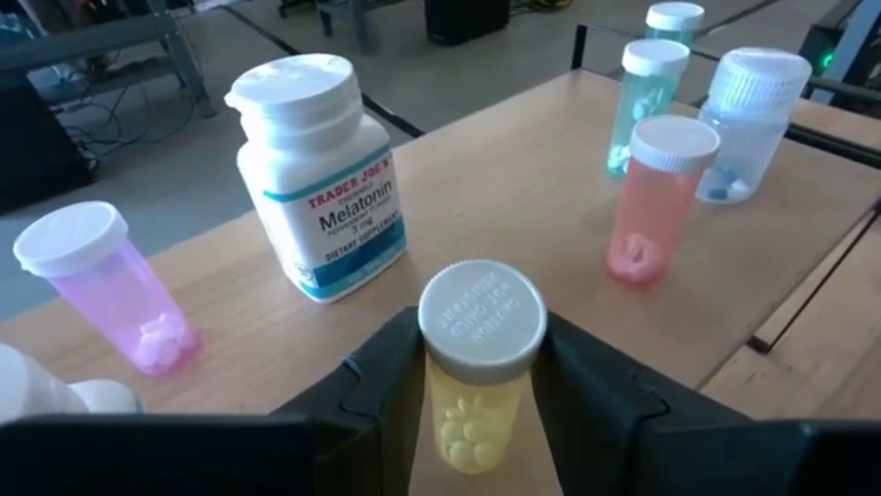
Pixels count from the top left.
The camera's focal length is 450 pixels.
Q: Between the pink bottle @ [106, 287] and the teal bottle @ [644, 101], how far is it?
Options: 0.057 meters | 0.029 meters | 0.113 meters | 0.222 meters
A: 0.222 meters
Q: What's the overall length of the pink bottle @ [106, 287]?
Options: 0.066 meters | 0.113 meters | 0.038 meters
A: 0.066 meters
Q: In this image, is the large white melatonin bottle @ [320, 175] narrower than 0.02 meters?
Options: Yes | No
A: No
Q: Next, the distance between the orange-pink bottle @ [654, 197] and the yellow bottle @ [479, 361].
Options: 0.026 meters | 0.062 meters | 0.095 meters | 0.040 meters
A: 0.095 meters
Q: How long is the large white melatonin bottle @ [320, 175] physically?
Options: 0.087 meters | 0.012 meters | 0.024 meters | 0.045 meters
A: 0.087 meters
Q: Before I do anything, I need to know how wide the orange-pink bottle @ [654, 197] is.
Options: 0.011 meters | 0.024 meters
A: 0.024 meters
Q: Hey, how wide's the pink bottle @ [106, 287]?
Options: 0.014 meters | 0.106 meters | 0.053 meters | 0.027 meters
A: 0.027 meters
